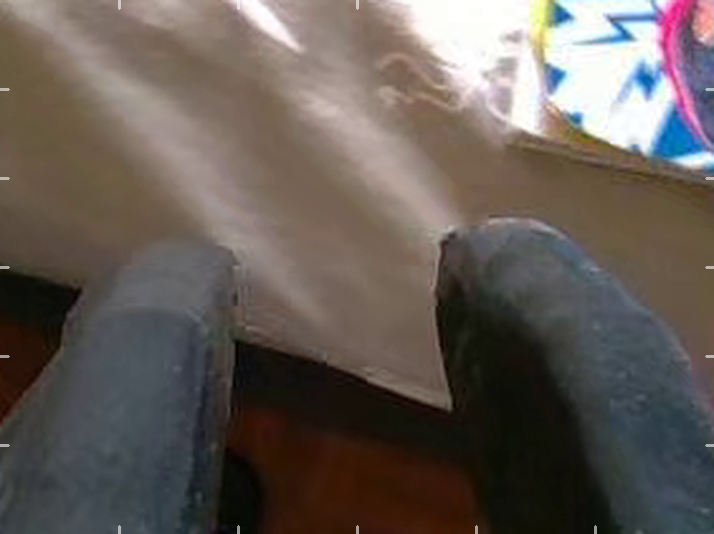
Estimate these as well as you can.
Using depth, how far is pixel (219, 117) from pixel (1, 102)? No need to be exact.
Around 6 cm.
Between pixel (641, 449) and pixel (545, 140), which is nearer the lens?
Pixel (641, 449).
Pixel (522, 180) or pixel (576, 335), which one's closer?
Pixel (576, 335).
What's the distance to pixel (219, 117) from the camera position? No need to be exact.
Around 25 cm.
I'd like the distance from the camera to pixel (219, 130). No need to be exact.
Around 25 cm.
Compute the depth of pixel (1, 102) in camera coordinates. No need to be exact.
Around 25 cm.
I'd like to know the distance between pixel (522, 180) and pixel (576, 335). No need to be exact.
Around 19 cm.
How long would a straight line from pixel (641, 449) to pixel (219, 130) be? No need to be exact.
Around 20 cm.
